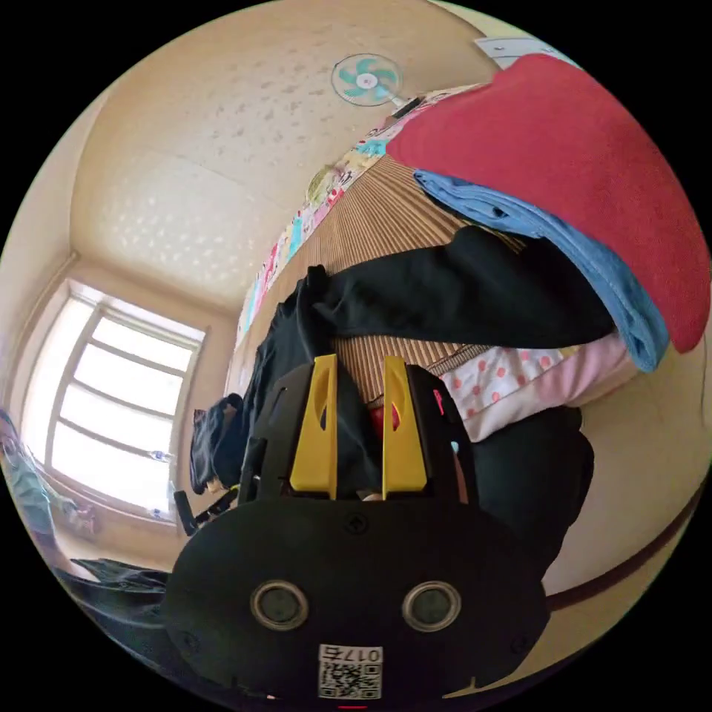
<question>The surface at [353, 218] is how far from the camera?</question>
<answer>About 577 mm.</answer>
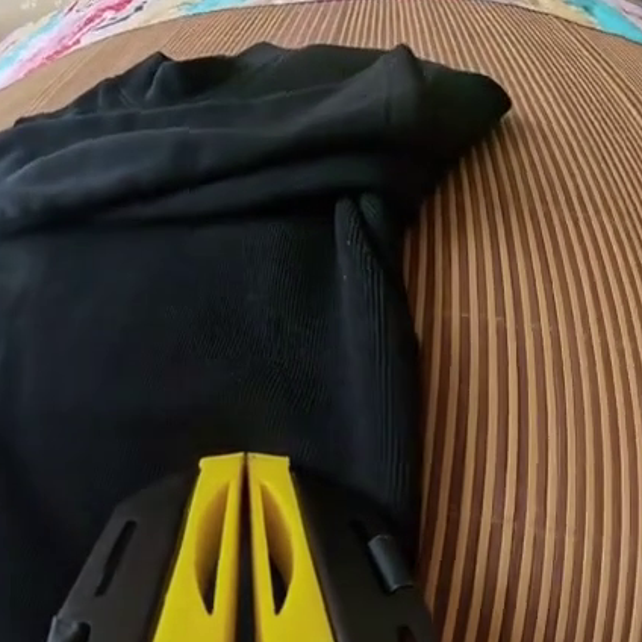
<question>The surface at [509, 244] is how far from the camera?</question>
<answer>About 244 mm.</answer>
